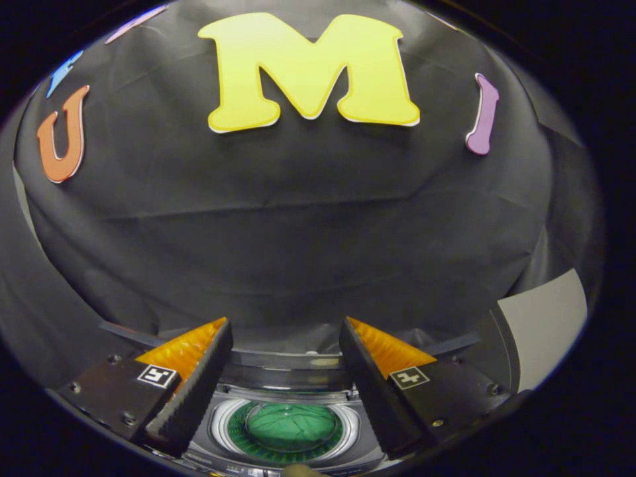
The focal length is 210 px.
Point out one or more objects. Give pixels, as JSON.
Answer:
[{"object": "washing machine", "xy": [285, 390]}, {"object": "dark raised band", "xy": [285, 361]}, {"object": "green garment", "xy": [291, 426]}, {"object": "pale grey panel", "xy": [544, 318]}]

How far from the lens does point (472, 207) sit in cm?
47.0

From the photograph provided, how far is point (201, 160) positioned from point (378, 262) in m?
0.49

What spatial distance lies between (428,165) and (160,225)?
0.61 meters

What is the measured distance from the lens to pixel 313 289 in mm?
584

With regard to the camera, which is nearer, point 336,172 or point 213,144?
point 213,144

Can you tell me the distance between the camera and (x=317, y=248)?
0.49m

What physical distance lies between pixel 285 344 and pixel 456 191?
78.6 cm

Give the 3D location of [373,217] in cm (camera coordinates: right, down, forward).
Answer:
(12.3, -5.2, 45.6)

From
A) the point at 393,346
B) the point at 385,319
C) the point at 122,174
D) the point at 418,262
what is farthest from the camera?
the point at 385,319

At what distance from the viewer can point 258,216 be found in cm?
41.3

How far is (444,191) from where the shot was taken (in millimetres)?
432

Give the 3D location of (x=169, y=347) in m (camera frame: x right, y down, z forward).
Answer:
(-0.081, 0.072, 0.082)

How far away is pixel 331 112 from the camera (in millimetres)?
299

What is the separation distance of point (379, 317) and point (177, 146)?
0.82m

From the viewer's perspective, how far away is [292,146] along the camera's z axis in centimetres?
33.1

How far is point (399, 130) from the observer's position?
0.33 metres

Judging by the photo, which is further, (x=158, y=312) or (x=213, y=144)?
(x=158, y=312)
